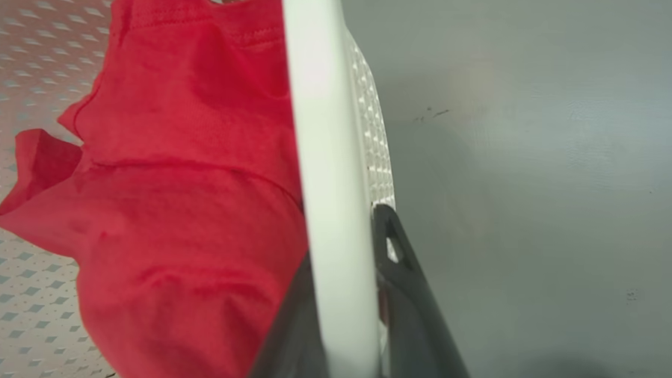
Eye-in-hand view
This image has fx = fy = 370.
At what distance from the camera does the point at <656, 305> appear? Report lengths in m.
Answer: 0.274 m
Who is nearer to the camera, the point at <555, 171> or the point at <253, 77>?
Answer: the point at <253, 77>
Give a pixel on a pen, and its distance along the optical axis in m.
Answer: can't see any pen
Locate a red garment and estimate the distance from the camera (m).
Answer: <196, 208>, 0.132 m
